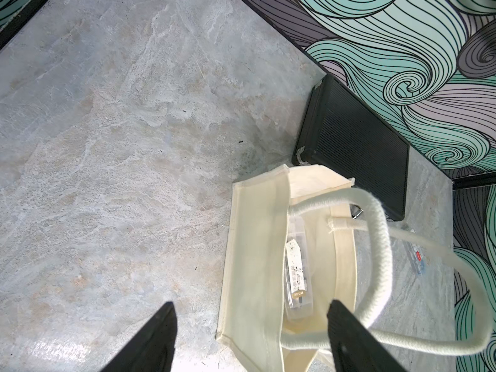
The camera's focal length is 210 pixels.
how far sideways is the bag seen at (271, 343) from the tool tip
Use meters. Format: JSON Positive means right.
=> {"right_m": 0.020}
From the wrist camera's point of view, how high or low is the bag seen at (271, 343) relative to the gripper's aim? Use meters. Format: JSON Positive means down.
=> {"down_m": 0.146}
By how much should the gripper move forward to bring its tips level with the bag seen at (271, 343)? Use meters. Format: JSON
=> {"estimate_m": 0.064}
